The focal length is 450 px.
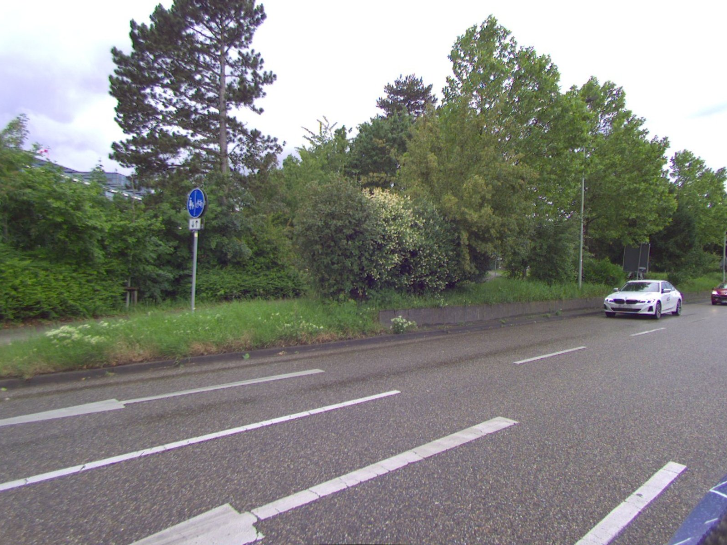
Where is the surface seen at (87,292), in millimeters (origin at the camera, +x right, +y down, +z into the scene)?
(-7731, 526, 12607)

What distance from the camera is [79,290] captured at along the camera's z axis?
40.6ft

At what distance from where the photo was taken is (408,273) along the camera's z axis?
1402 centimetres

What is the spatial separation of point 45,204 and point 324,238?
737cm

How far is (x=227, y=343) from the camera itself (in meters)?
8.14

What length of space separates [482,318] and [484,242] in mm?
2337

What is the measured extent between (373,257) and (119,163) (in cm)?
1496

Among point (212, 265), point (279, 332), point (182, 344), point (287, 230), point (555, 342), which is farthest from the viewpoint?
point (212, 265)

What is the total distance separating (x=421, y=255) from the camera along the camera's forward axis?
1278 cm

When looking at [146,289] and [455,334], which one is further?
[146,289]

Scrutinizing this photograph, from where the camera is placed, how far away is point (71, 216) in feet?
38.2

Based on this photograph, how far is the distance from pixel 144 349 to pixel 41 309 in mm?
6283

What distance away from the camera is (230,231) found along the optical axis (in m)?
18.0

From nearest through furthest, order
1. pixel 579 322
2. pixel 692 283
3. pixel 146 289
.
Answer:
pixel 579 322, pixel 146 289, pixel 692 283

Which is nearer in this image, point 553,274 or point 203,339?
point 203,339

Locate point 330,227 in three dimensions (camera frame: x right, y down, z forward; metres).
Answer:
(-0.81, -1.07, 11.02)

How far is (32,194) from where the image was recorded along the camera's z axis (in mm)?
11510

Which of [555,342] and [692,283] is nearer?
[555,342]

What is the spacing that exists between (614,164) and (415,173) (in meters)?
12.1

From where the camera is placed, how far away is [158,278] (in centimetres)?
1663

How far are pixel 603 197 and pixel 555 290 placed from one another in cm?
1120

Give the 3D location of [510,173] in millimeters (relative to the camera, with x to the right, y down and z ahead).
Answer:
(4528, -2945, 13929)

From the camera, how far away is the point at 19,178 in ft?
38.1
